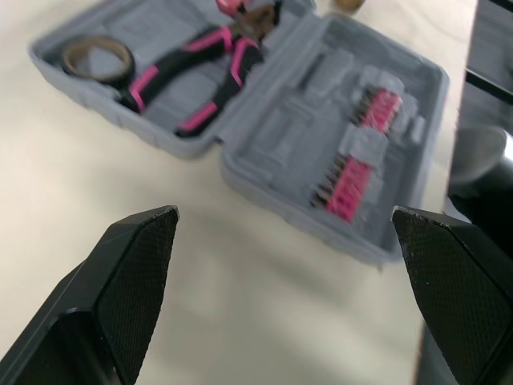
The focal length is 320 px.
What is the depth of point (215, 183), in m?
0.185
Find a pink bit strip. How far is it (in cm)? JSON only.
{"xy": [205, 112], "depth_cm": 19.0}
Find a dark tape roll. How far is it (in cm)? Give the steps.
Pixel: (77, 50)
Edges: (64, 48), (134, 69)
Apparent size = √((134 - 64)² + (69 - 48)²) = 73 px
Real size ≈ 4.3 cm
Depth = focal length × real size / apparent size = 320 × 4.3 / 73 = 18.8 cm
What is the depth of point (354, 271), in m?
0.180
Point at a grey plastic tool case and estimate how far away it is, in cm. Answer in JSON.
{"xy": [282, 130], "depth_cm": 20.6}
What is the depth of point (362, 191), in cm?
19.2
